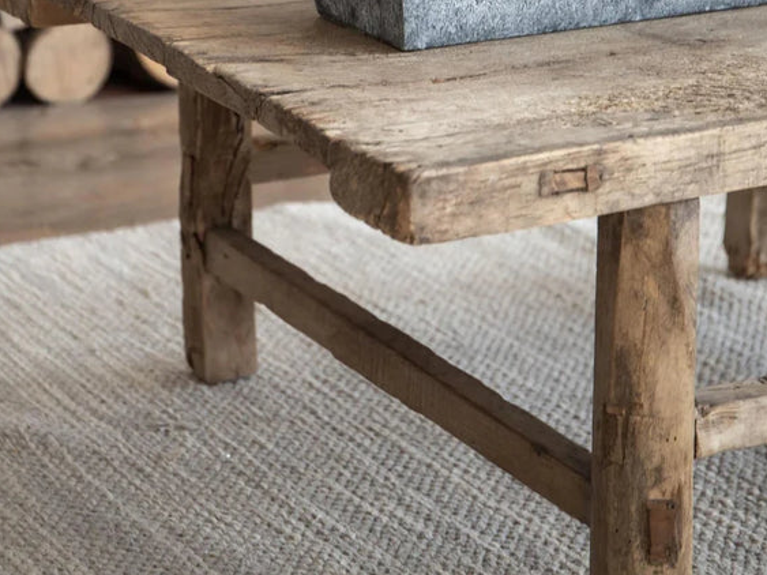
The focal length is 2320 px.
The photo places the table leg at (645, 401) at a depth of 1.8 metres.
